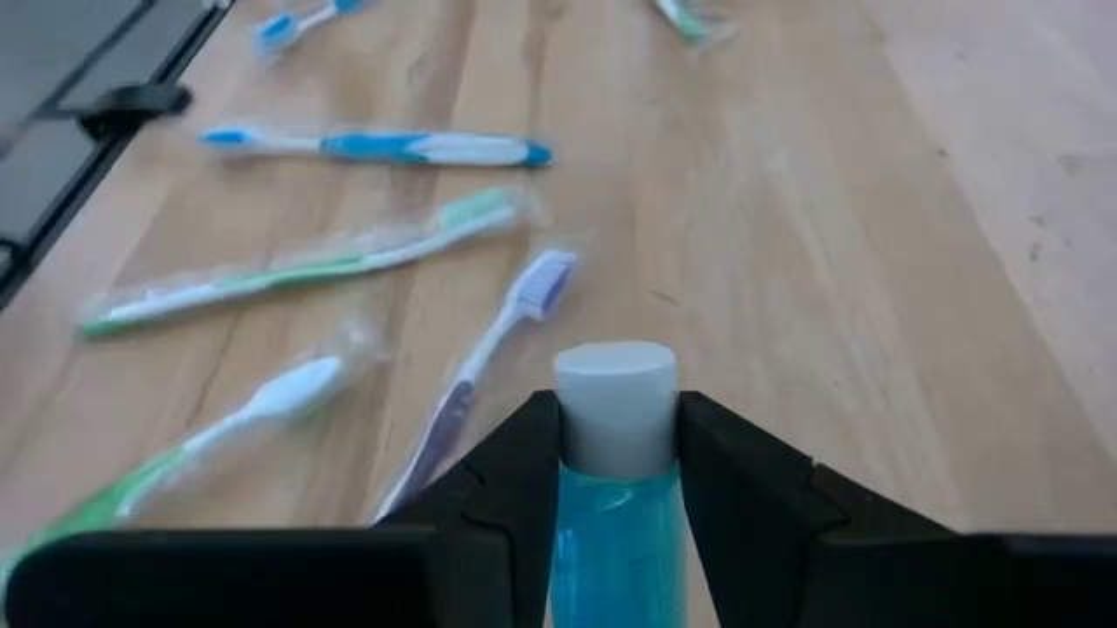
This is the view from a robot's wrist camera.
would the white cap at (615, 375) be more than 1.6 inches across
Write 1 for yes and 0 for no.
0

